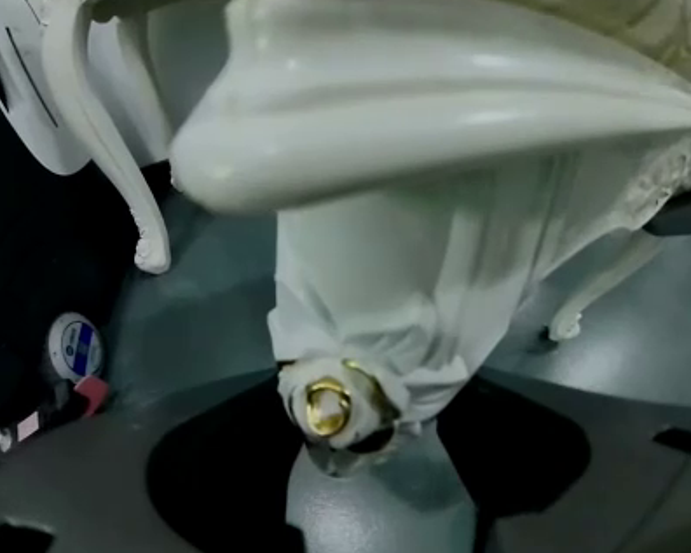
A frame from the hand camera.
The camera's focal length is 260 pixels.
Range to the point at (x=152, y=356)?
Approximately 425 mm

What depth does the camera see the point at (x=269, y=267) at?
Approximately 542 mm

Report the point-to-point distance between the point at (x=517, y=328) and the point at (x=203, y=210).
Approximately 803 mm

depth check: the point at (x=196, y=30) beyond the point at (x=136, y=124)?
No

